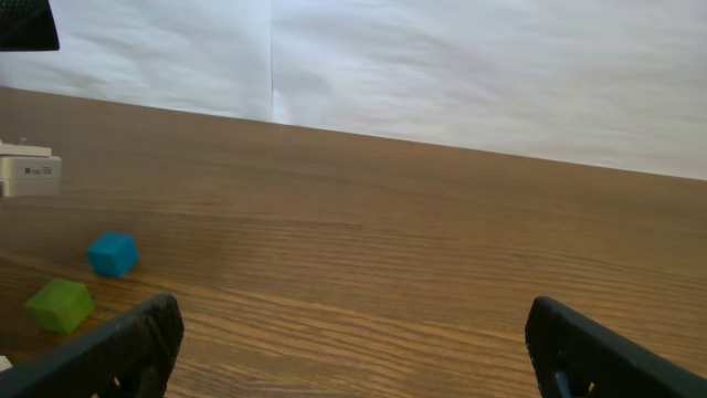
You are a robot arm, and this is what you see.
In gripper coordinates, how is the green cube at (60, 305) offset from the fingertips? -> Left 21.2 centimeters, then down 11.3 centimeters, then forward 11.5 centimeters.
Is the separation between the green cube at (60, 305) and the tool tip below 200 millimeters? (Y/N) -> N.
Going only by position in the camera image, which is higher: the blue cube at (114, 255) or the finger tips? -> The blue cube at (114, 255).
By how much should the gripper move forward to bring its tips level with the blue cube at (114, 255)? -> 17.6 centimeters.
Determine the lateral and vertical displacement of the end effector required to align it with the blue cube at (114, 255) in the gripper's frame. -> Left 21.0 centimeters, then down 11.5 centimeters.
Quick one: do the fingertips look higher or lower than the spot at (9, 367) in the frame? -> Higher.
